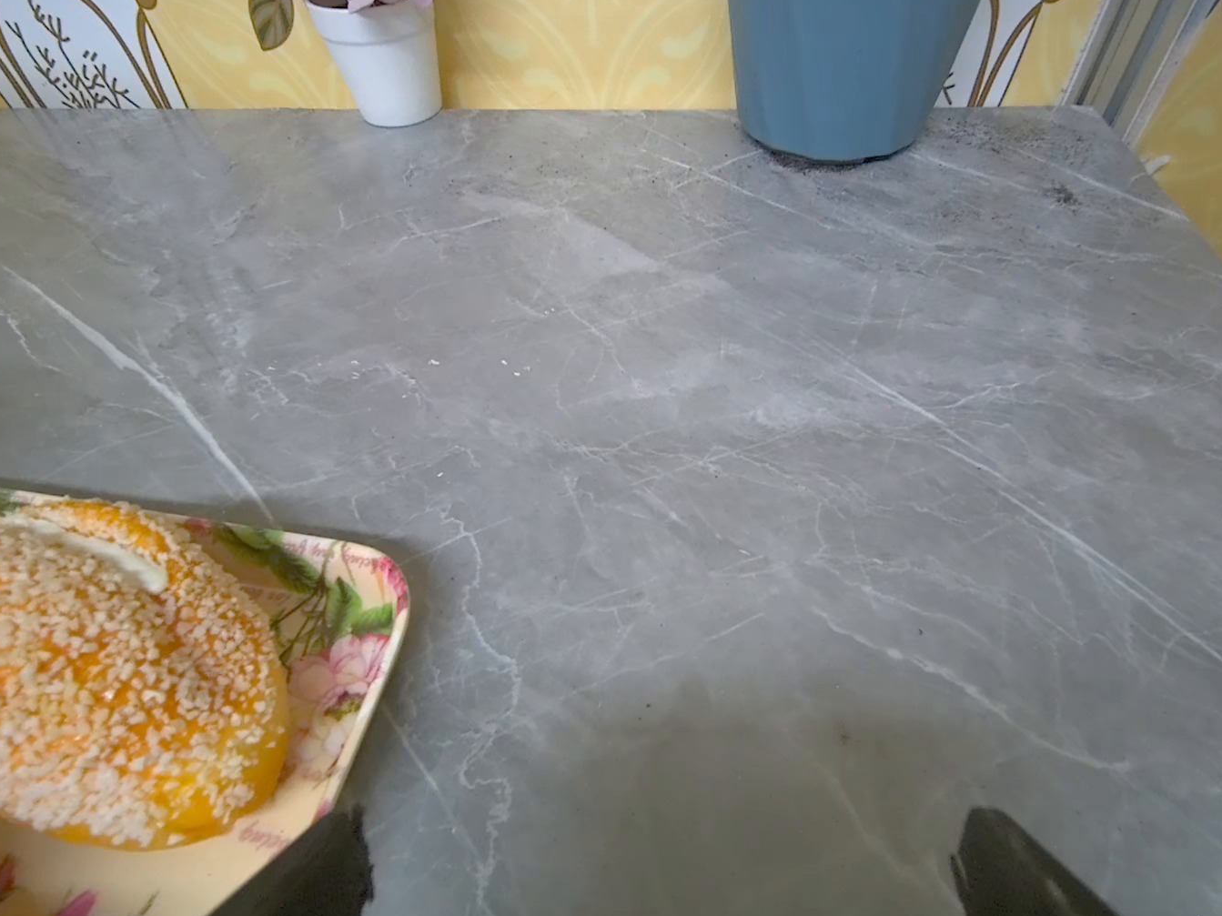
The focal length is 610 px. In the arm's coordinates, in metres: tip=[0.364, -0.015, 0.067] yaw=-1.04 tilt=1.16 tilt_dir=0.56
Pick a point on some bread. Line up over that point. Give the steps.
Bread: pixel (85, 702)
Going straight down, the gripper lands at: (672, 912)
Gap right in the image ≈ -0.122 m
Gap up in the image ≈ 0.029 m
Image right, in the arm's axes = (cos(yaw), sin(yaw)) = (cos(-1.04), sin(-1.04)) = (0.506, -0.862)
Image up, in the arm's axes = (-sin(yaw), cos(yaw)) = (0.862, 0.506)
Move = gap right × image right + gap up × image up = -0.122 × (0.506, -0.862) + 0.029 × (0.862, 0.506) = (-0.037, 0.120) m
Goal = tip + move = (0.364, -0.015) + (-0.037, 0.120) = (0.327, 0.105) m
Distance to move = √((-0.037)² + 0.120²) = 0.126 m
Lined up already (within 0.02 m)? 0.126 ≥ 0.02, so no
